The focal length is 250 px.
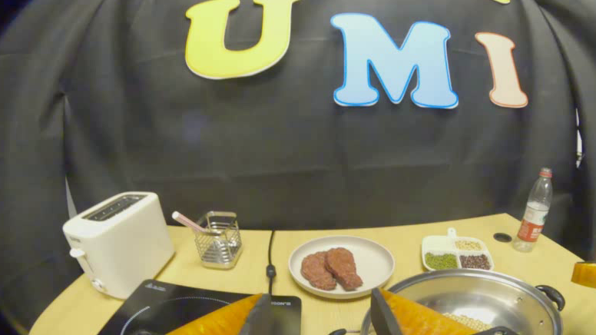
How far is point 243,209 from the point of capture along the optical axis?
2.174 feet

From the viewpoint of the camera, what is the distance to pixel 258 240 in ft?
1.975

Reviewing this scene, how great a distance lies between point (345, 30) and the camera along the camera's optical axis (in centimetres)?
55.0

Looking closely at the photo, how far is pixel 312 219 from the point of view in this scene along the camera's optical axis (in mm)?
664

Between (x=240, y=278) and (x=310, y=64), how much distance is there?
1.920ft

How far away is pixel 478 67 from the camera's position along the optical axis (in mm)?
536

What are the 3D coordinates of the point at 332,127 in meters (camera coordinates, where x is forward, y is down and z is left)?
(0.609, -0.114, -0.085)

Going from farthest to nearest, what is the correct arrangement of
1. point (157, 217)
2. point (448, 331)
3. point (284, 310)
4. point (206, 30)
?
point (206, 30) → point (157, 217) → point (284, 310) → point (448, 331)

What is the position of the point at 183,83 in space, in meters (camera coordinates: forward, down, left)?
(0.589, -0.261, 0.318)

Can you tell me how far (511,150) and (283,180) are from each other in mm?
731

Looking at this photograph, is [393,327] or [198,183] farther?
[198,183]

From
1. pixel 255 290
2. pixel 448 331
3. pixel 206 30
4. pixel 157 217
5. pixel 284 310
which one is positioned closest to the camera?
pixel 448 331

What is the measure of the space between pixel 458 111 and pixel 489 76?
0.651ft

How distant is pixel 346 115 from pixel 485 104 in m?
0.438

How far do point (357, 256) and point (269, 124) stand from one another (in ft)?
1.361

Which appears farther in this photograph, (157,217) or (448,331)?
(157,217)

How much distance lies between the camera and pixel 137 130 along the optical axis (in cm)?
61.5

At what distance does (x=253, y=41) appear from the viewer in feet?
1.876

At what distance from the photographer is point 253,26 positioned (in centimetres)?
56.3

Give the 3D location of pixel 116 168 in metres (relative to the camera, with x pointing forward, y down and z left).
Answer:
(0.636, -0.002, 0.590)

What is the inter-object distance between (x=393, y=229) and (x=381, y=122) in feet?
1.062

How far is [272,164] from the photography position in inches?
24.96

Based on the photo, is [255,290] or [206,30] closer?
[255,290]
